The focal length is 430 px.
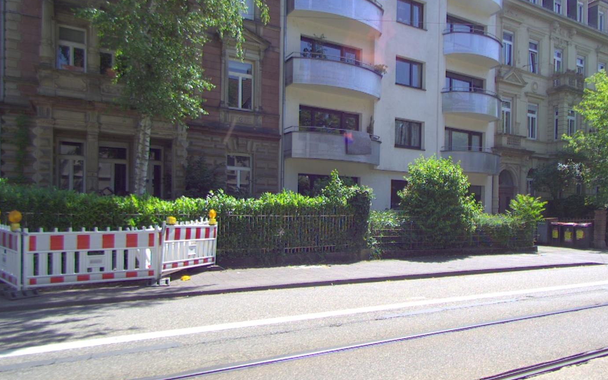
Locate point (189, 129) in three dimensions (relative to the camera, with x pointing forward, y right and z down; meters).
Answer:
(16.37, -4.19, -2.14)

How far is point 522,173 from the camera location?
1002 inches

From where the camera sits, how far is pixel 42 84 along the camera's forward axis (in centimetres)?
1280

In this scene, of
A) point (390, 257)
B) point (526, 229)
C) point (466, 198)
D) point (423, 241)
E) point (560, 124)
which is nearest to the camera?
point (390, 257)

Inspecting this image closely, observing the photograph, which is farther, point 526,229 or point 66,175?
point 526,229

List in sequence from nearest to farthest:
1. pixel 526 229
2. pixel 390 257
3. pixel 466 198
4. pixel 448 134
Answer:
pixel 390 257 < pixel 466 198 < pixel 526 229 < pixel 448 134

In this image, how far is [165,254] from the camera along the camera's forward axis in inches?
348

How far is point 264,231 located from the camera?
11.6 meters

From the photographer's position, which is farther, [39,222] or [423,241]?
[423,241]

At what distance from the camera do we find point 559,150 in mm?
24319

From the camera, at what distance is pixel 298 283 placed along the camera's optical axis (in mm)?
8452

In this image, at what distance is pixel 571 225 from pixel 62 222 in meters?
19.8

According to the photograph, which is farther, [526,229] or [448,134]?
[448,134]

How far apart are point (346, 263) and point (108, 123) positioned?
836cm

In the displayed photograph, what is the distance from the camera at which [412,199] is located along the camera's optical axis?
14.6 metres

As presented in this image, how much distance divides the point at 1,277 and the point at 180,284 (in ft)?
9.93

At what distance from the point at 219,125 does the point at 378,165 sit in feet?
25.6

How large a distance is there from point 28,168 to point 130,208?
6220 mm

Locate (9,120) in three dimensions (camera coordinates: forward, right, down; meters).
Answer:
(13.83, -9.00, -2.02)

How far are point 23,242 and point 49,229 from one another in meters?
1.92

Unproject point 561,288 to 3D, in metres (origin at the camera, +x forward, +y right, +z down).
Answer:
(8.12, 4.99, 1.83)

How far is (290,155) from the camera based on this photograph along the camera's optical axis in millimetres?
18436

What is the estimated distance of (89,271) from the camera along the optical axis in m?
8.04
